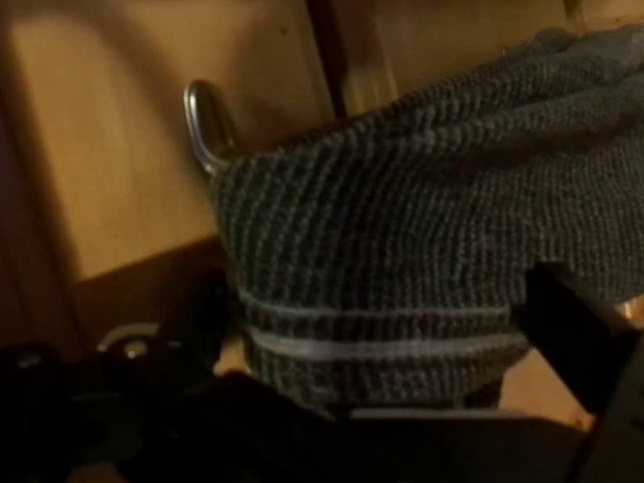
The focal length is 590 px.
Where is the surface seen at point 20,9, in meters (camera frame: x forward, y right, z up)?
(0.127, -0.068, 0.053)

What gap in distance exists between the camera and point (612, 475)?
0.077m

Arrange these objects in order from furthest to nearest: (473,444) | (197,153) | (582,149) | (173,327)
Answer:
(582,149)
(197,153)
(173,327)
(473,444)

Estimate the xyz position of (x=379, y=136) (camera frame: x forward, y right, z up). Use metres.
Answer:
(0.160, 0.015, 0.028)

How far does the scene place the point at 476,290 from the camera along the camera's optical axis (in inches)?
6.54

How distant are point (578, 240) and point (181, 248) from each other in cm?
12.9

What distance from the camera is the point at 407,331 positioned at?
151mm

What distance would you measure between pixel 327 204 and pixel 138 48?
0.066 metres

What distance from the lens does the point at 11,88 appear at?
0.407ft

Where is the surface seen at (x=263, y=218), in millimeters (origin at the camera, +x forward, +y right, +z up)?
(142, -14, 6)

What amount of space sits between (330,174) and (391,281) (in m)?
0.031

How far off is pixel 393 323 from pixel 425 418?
0.165ft

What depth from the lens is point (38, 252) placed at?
0.126 metres

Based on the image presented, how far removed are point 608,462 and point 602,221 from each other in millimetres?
149

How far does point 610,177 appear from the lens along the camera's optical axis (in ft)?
0.745

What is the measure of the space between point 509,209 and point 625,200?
0.068 m

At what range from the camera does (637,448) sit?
0.084 m

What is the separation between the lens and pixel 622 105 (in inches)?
9.66

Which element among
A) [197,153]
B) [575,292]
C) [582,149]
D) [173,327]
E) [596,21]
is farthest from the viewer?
[596,21]

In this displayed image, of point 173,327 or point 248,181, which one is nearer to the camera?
point 173,327

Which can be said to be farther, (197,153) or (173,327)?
(197,153)

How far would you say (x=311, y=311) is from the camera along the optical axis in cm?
14.1

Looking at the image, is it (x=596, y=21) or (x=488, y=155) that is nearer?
(x=488, y=155)
